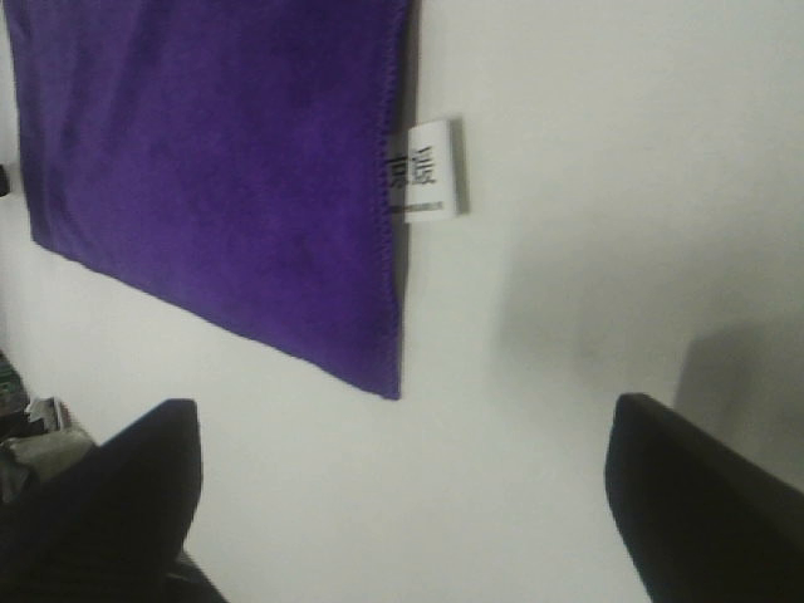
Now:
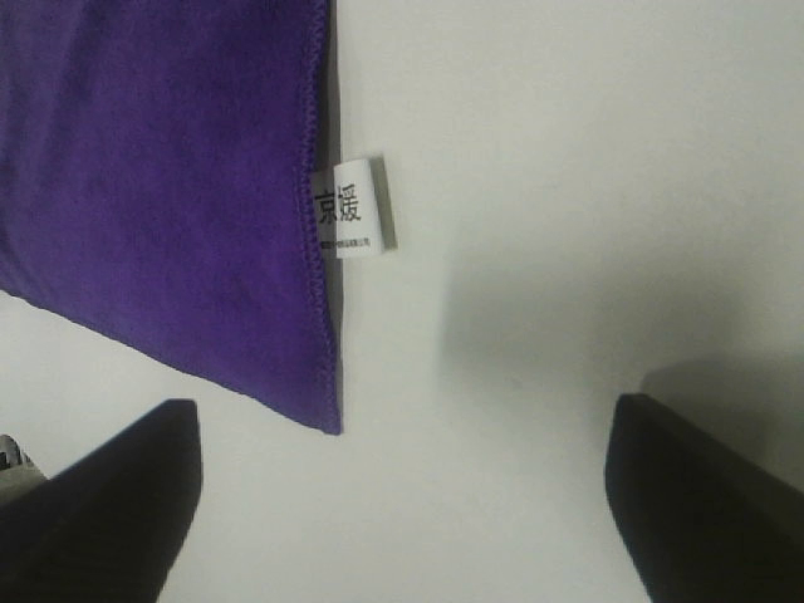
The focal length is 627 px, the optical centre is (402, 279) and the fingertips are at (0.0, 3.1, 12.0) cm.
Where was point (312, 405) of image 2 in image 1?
[371, 371]
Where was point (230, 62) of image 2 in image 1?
[307, 22]
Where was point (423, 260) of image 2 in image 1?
[496, 226]
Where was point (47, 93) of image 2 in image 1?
[113, 58]
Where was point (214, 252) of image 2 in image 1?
[279, 217]
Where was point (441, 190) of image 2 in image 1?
[521, 153]
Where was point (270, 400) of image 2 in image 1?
[329, 364]
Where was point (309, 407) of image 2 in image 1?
[369, 373]
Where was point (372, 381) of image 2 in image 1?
[434, 347]
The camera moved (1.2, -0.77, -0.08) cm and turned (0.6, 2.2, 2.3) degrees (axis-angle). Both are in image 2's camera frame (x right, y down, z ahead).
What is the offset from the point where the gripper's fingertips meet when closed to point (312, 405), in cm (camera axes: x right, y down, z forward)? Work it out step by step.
Same point in image 1: (371, 371)
Lens distortion: small
Without the rotation = (371, 371) rotated by (-0.6, -2.2, -2.3) degrees = (351, 380)
Shift in x = 351 - 312 = 39 px
Pixels from centre = 351 - 402 = -51 px
Depth = (focal length · move right - pixels from centre · move ahead) / shift = (627 · 1.2 - (-51) · (-0.08)) / 39 = (752.4 - 4.08) / 39 = 748.32 / 39 = 19.2 cm
Right of the camera = (x - centre x) · depth / focal length = (312 - 402) · 19.2 / 627 = -2.8 cm
Down from the camera = (y - centre y) · depth / focal length = (405 - 279) · 19.2 / 627 = 3.9 cm
From the fingertips = (right, down, depth) - fingertips = (-2.8, 3.9, 19.2) - (0.0, 3.1, 12.0) = (-2.8, 0.8, 7.2) cm
Between the fingers? no
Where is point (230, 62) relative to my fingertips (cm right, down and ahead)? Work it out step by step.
Same point in image 1: (307, 22)
Lens distortion: small
Without the rotation = (307, 22) rotated by (-0.6, -2.2, -2.3) degrees = (273, 32)
Shift in x = 273 - 230 = 43 px
Pixels from centre = 273 - 402 = -129 px
Depth = (focal length · move right - pixels from centre · move ahead) / shift = (627 · 1.2 - (-129) · (-0.08)) / 43 = (752.4 - 10.32) / 43 = 742.08 / 43 = 17.3 cm
Right of the camera = (x - centre x) · depth / focal length = (230 - 402) · 17.3 / 627 = -4.7 cm
Down from the camera = (y - centre y) · depth / focal length = (62 - 279) · 17.3 / 627 = -6.0 cm
From the fingertips = (right, down, depth) - fingertips = (-4.7, -6.0, 17.3) - (0.0, 3.1, 12.0) = (-4.7, -9.1, 5.3) cm
Between the fingers? no
